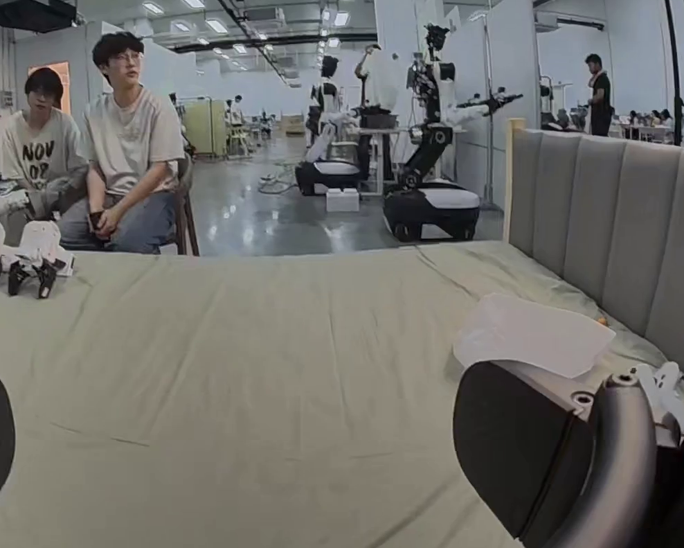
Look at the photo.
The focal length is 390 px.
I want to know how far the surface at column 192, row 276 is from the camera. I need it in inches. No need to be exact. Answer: 39 in
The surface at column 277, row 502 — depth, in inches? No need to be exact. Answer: 16 in
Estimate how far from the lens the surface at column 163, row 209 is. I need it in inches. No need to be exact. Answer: 57 in
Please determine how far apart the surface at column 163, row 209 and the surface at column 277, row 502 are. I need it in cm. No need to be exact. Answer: 132 cm
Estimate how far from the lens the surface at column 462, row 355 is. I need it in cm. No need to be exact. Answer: 64 cm
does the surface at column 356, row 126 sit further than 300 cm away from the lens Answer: yes
